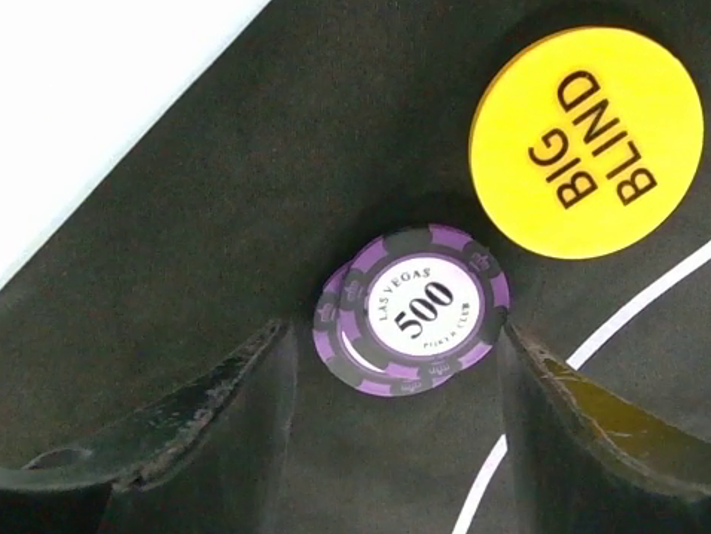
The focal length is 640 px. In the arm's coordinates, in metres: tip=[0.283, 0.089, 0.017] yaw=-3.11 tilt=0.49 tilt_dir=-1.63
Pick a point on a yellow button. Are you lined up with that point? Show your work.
Yellow button: at (588, 127)
Going straight down, the gripper lands at: (390, 332)
Offset right in the image ≈ 0.043 m
Offset up in the image ≈ 0.049 m
Image right, in the arm's axes = (cos(yaw), sin(yaw)) = (cos(-3.11), sin(-3.11)) = (-1.000, -0.032)
Image up, in the arm's axes = (-sin(yaw), cos(yaw)) = (0.032, -1.000)
Move = offset right · image right + offset up · image up = 0.043 · (-1.000, -0.032) + 0.049 · (0.032, -1.000) = (-0.041, -0.050) m
Goal = tip + move = (0.283, 0.089) + (-0.041, -0.050) = (0.242, 0.039) m
Length of the move = √((-0.041)² + (-0.050)²) = 0.065 m
Lined up (within 0.02 m)? 0.065 ≥ 0.02, so no
